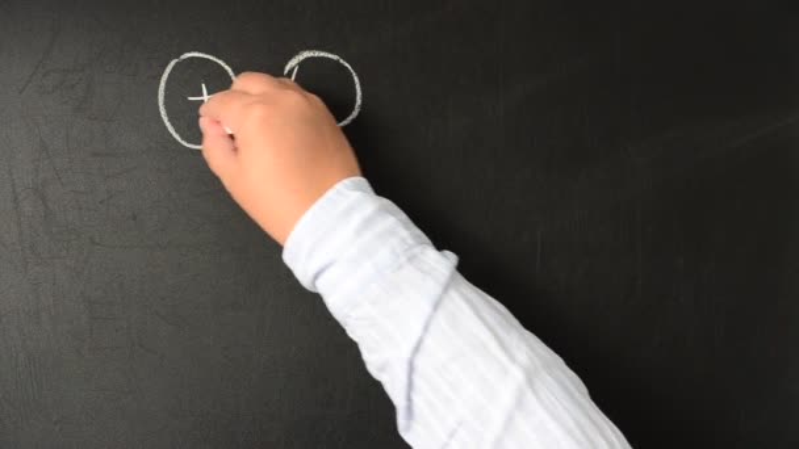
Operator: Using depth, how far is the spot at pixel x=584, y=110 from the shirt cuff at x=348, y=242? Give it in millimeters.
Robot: 332
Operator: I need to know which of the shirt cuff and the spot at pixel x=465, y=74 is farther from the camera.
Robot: spot at pixel x=465, y=74
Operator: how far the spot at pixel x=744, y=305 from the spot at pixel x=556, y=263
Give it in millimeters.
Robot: 206
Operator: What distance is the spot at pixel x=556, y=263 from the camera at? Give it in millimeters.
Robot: 1040
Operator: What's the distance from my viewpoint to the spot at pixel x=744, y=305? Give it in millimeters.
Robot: 1086
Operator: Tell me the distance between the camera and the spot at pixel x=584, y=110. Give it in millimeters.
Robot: 1043
